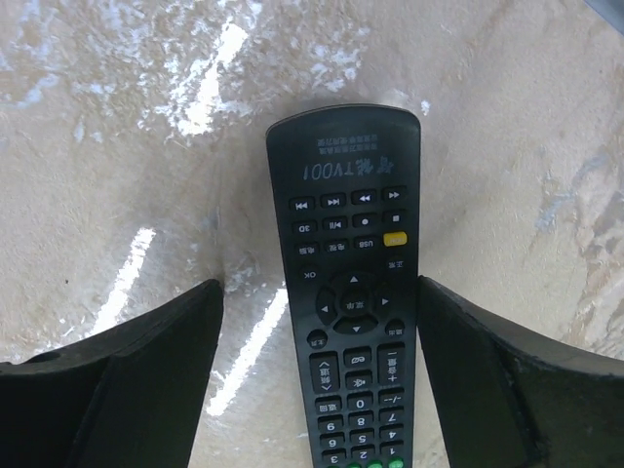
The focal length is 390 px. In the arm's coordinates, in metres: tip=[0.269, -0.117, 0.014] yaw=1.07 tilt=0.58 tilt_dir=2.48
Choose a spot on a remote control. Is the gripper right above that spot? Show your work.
Remote control: at (345, 161)
Where the gripper would land: (316, 286)
Gap right in the picture ≈ 0.007 m
Gap up in the picture ≈ 0.049 m
Picture right, in the arm's axes = (cos(yaw), sin(yaw)) = (cos(1.07), sin(1.07)) = (0.480, 0.877)
Picture up, in the arm's axes = (-sin(yaw), cos(yaw)) = (-0.877, 0.480)
Move = gap right × picture right + gap up × picture up = 0.007 × (0.480, 0.877) + 0.049 × (-0.877, 0.480) = (-0.040, 0.030) m
New position = tip + move = (0.269, -0.117) + (-0.040, 0.030) = (0.229, -0.087) m
Distance to move = √((-0.040)² + 0.030²) = 0.050 m
Lined up (within 0.02 m)? 0.050 ≥ 0.02, so no
